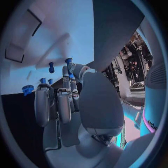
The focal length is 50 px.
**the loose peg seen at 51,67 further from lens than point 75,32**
yes

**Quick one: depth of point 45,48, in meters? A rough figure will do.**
0.06 m

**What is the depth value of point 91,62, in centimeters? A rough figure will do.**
22 cm

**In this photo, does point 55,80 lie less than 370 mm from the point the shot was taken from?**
yes

